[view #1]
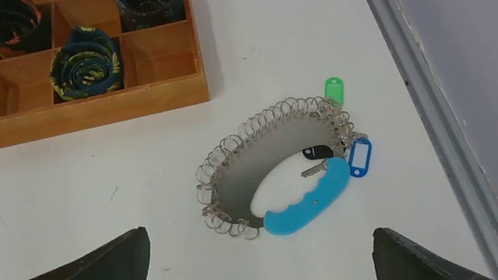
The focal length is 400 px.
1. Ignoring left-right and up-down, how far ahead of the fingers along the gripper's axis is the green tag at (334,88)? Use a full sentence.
The green tag at (334,88) lies ahead of the gripper tips, along the gripper axis, by 31.9 centimeters.
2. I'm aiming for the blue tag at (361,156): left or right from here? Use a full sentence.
Horizontally, the blue tag at (361,156) is offset from the gripper to the right.
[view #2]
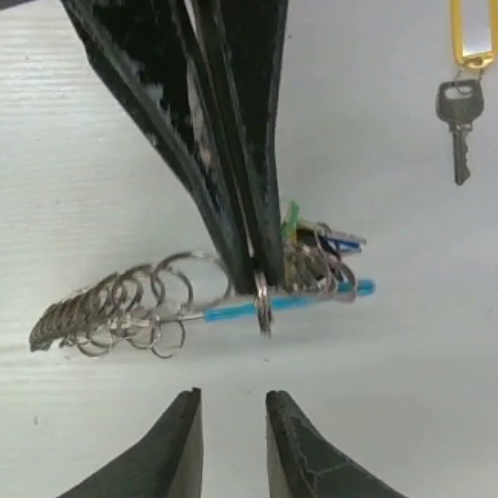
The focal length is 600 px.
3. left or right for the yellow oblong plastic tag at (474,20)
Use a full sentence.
Horizontally, the yellow oblong plastic tag at (474,20) is offset from the gripper to the right.
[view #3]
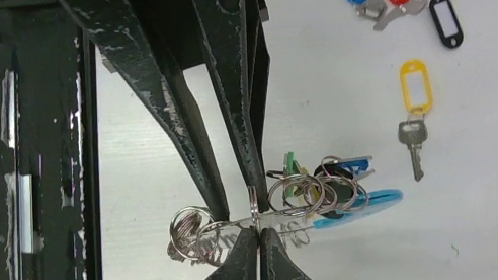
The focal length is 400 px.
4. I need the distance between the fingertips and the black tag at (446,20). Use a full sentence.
Right now, the black tag at (446,20) is 29.8 centimeters from the gripper tips.
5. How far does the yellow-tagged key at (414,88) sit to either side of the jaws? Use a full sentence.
Seen from the wrist camera, the yellow-tagged key at (414,88) is offset from the fingertips by 13.2 centimeters to the right.
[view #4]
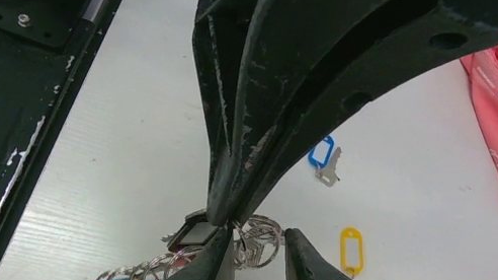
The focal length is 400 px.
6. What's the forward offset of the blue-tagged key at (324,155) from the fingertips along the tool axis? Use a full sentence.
Moving straight along its axis, the tool tip reaches the level of the blue-tagged key at (324,155) after 21.6 centimeters.
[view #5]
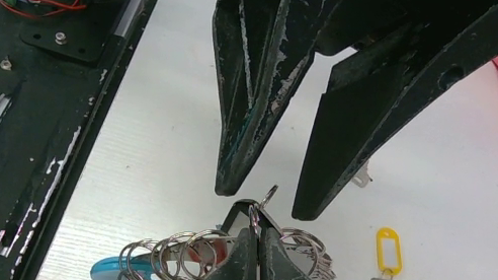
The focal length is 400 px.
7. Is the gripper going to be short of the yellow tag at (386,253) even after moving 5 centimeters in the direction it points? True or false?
True
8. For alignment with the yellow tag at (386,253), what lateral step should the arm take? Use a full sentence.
For the fingers to line up with the yellow tag at (386,253), the hand should shift 11.9 centimeters to the right.
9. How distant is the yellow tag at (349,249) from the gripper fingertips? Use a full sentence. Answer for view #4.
The separation between the fingertips and the yellow tag at (349,249) measures 26.0 centimeters.
